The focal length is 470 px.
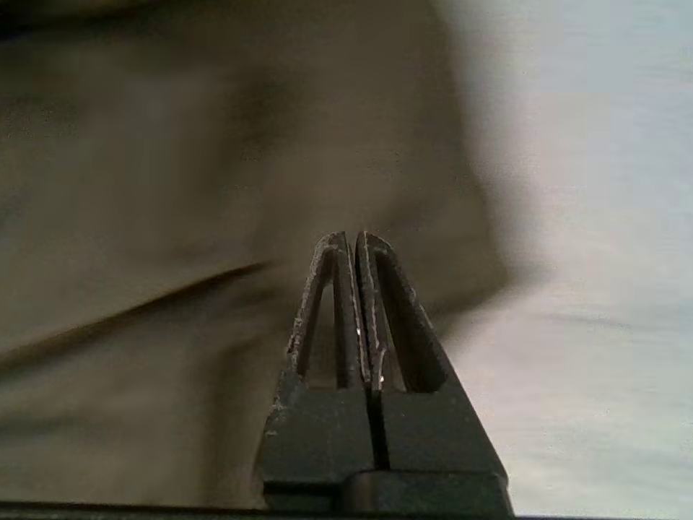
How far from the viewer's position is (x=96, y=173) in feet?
0.469

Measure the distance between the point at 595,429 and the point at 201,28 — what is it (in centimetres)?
20.8

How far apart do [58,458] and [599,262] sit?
0.691 ft

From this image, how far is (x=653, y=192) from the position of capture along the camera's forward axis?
0.545 feet

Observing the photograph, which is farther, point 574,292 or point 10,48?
point 574,292

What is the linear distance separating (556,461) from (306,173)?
0.518ft

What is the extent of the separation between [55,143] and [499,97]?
144 mm

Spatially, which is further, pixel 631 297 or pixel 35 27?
pixel 631 297

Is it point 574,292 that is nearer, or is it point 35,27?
point 35,27

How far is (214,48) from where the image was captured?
0.452 ft

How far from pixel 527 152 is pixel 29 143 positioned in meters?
0.163

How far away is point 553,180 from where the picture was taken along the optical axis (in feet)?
0.544

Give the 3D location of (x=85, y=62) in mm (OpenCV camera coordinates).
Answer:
(-79, -60, 134)

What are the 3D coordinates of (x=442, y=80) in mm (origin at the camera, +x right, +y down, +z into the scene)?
(30, -56, 149)

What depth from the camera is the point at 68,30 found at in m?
0.131

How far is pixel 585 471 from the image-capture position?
0.201 m

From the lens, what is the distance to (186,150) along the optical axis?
0.144 m

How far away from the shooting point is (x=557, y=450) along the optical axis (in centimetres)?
19.8

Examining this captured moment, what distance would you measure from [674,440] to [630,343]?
4.8 centimetres

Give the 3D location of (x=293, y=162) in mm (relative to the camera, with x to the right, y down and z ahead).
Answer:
(-17, -31, 148)

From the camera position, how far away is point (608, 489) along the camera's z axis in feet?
0.665
